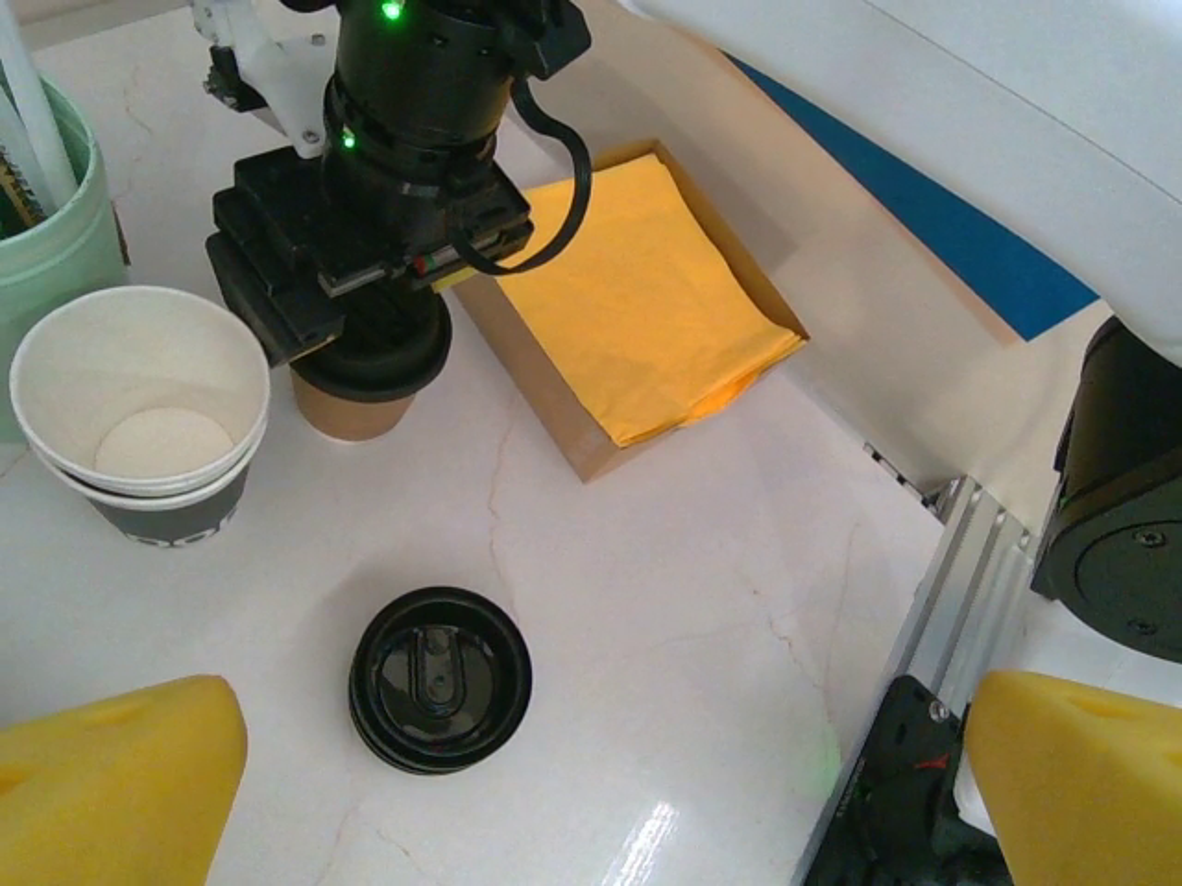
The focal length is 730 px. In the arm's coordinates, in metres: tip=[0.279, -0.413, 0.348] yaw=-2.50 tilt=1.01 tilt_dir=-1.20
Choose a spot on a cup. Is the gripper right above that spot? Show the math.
Cup: pixel (141, 383)
Spot straight below the gripper: (346, 806)
Error right in the picture ≈ -0.125 m
Error up in the picture ≈ 0.168 m
Picture right, in the arm's axes = (cos(yaw), sin(yaw)) = (cos(-2.50), sin(-2.50)) = (-0.801, -0.598)
Picture up, in the arm's axes = (-sin(yaw), cos(yaw)) = (0.598, -0.801)
Move = error right * picture right + error up * picture up = -0.125 * (-0.801, -0.598) + 0.168 * (0.598, -0.801) = (0.201, -0.060) m
New position = tip + move = (0.279, -0.413) + (0.201, -0.060) = (0.480, -0.473) m
Distance to move = sqrt(0.201^2 + (-0.060)^2) = 0.210 m
Lined up (within 0.02 m)? 0.210 >= 0.02, so no
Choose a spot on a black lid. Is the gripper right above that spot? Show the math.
Black lid: pixel (440, 678)
Spot straight below the gripper: (346, 806)
Error right in the picture ≈ 0.035 m
Error up in the picture ≈ 0.059 m
Picture right, in the arm's axes = (cos(yaw), sin(yaw)) = (cos(-2.50), sin(-2.50)) = (-0.801, -0.598)
Picture up, in the arm's axes = (-sin(yaw), cos(yaw)) = (0.598, -0.801)
Move = error right * picture right + error up * picture up = 0.035 * (-0.801, -0.598) + 0.059 * (0.598, -0.801) = (0.007, -0.068) m
New position = tip + move = (0.279, -0.413) + (0.007, -0.068) = (0.286, -0.481) m
Distance to move = sqrt(0.007^2 + (-0.068)^2) = 0.068 m
Lined up (within 0.02 m)? 0.068 >= 0.02, so no
